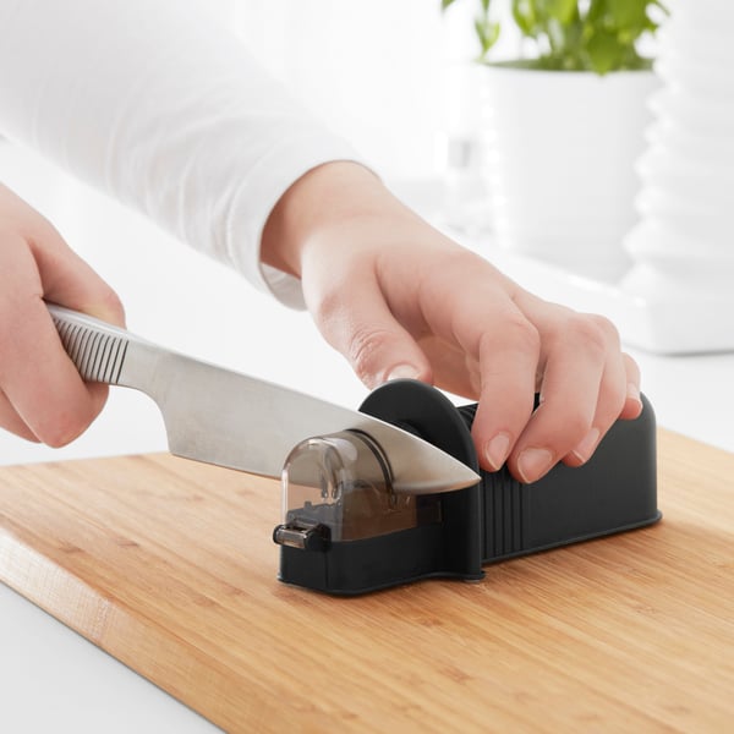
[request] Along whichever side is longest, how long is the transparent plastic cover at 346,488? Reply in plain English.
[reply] Estimated 65 millimetres.
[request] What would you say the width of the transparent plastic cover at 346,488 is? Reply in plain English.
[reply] It's about 44 millimetres across.
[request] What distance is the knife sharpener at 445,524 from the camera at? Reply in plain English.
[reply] Roughly 929 millimetres from the viewpoint.
